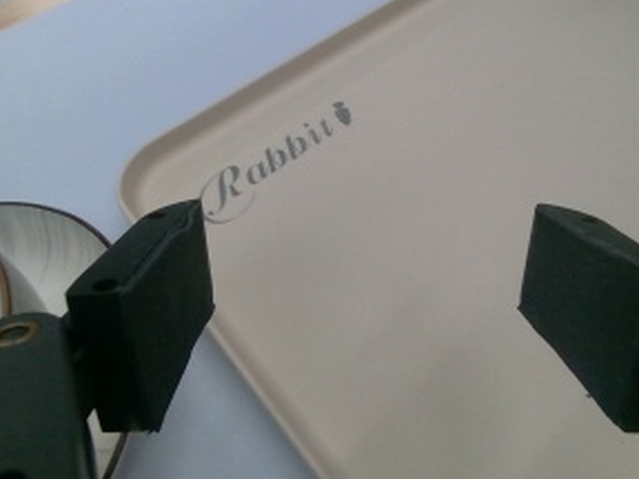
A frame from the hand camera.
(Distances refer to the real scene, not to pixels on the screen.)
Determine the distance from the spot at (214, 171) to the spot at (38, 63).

Roughly 18.8 centimeters in a straight line.

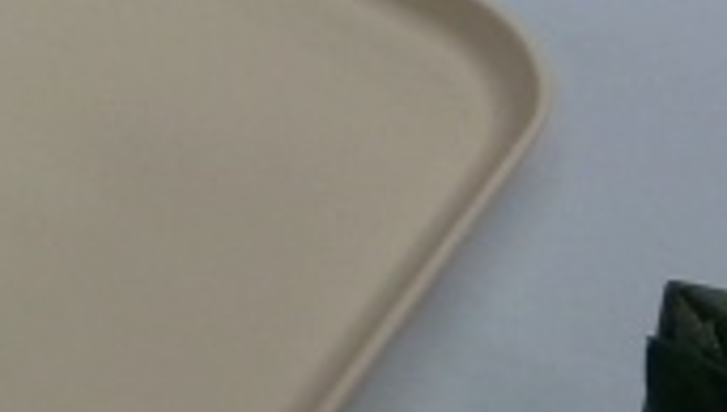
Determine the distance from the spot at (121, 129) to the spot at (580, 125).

Roughly 10.7 centimeters in a straight line.

